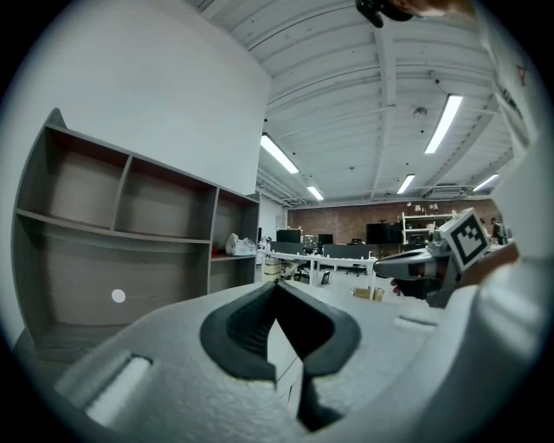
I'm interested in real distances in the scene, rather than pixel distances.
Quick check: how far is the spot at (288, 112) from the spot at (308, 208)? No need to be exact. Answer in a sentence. I'd say 4.1 meters.
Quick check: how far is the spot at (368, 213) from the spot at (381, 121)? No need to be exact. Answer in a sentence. I'd say 3.7 meters.
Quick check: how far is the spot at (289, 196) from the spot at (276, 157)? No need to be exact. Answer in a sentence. I'd say 2.8 meters.
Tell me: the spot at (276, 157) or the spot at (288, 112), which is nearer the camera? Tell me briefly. Going with the spot at (288, 112).
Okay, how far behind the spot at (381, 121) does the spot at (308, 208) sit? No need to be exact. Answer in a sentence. The spot at (308, 208) sits 3.9 meters further back.
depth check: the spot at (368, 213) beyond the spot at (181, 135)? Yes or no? Yes.
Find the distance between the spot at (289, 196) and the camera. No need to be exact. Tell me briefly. Depth: 4.9 meters.
